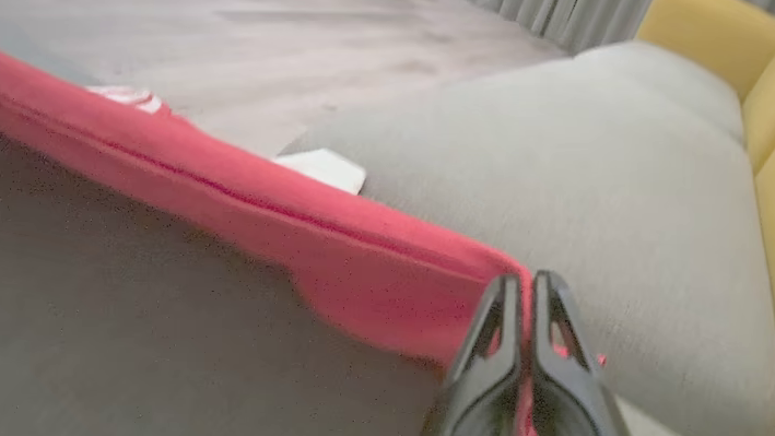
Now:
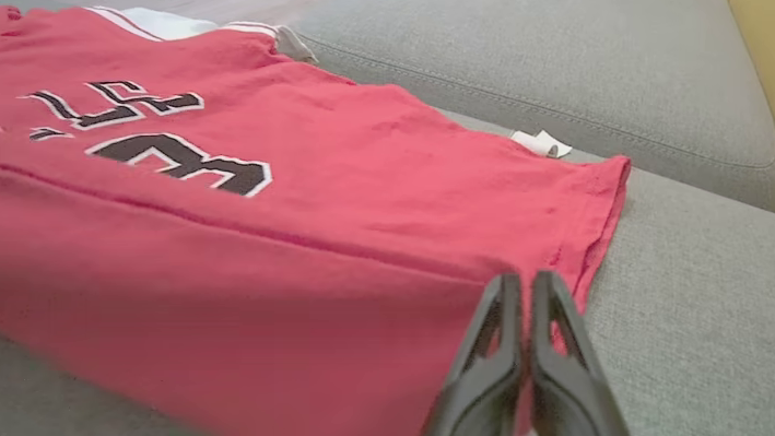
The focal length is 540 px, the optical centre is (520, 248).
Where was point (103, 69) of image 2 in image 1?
hidden
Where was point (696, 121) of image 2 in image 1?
[694, 338]
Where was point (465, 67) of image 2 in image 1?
[465, 223]
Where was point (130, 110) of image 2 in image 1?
hidden
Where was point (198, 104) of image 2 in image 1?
hidden
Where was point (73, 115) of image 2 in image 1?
out of view
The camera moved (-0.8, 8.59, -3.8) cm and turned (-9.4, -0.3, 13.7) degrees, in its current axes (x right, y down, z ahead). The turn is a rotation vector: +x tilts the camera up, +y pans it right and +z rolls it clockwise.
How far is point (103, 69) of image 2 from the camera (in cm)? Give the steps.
Match in image 1: hidden, so can't triangulate
Depth ≈ 29.7 cm
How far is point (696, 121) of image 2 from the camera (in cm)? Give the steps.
Match in image 1: (694, 338)
Lens distortion: small
Corrected for the turn = (694, 338) rotated by (9.4, 0.3, -13.7) degrees = (702, 206)
Shift in y = 206 - 121 = 85 px
Pixels from centre = 206 - 248 = -42 px
Depth = (focal length * move down - pixels from centre * move ahead) / shift = (540 * 8.59 - (-42) * (-3.8)) / 85 = (4638.6 - 159.6) / 85 = 4479 / 85 = 52.7 cm
